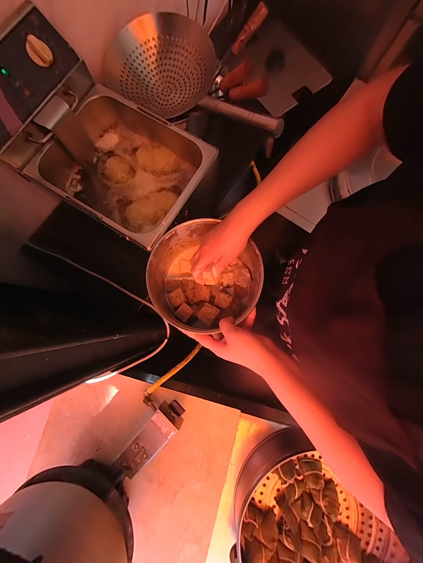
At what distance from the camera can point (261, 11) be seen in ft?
1.536

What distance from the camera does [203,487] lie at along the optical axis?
693 millimetres

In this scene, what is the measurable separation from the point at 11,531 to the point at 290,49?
1.458m

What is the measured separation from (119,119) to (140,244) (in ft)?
1.162

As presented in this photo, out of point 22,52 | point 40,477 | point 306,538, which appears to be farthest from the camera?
point 306,538

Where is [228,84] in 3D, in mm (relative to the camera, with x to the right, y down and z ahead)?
(36, -419, 472)

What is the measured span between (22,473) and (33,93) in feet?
3.817

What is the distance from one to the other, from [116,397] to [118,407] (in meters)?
0.029

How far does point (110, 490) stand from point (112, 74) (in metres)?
1.050

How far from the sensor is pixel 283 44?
785mm

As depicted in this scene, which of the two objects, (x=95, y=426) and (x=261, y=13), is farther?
(x=95, y=426)

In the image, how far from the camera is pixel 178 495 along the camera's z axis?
689 millimetres

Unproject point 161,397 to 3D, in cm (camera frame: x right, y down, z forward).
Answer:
(-15.9, 37.2, 71.1)

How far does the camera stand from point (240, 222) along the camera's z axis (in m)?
0.357

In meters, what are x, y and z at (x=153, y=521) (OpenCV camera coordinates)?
(-0.176, 0.728, 0.672)

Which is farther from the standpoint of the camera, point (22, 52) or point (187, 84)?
point (187, 84)

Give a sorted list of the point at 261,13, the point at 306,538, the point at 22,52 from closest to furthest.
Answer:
1. the point at 22,52
2. the point at 261,13
3. the point at 306,538

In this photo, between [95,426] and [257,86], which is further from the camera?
[95,426]

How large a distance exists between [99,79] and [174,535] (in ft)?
4.248

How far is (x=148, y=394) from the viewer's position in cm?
70.0

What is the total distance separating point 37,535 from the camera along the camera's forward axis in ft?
1.245

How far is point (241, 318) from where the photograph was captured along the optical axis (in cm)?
38.3

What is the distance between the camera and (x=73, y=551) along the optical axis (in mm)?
391
